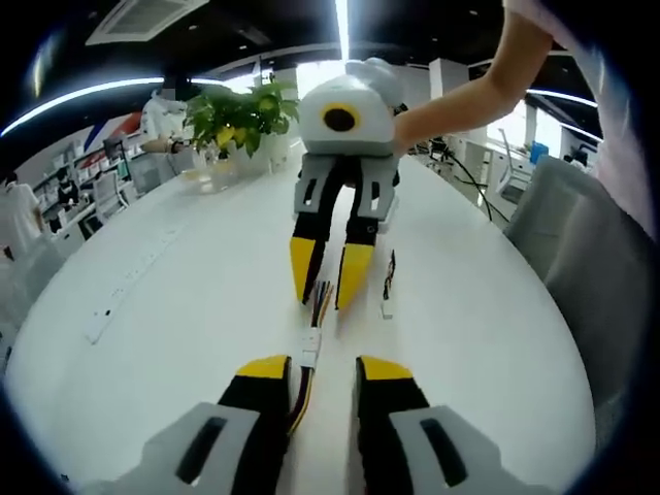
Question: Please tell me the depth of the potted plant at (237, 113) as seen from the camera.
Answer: 46.0 cm

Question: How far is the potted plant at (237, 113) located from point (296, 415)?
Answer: 63.4 cm

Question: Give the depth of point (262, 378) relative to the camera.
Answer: 8.4 cm

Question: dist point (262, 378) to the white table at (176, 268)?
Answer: 25.0 cm

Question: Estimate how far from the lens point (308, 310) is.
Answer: 19.0 cm

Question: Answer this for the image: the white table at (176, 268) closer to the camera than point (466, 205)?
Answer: Yep

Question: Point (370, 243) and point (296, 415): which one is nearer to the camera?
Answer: Point (296, 415)

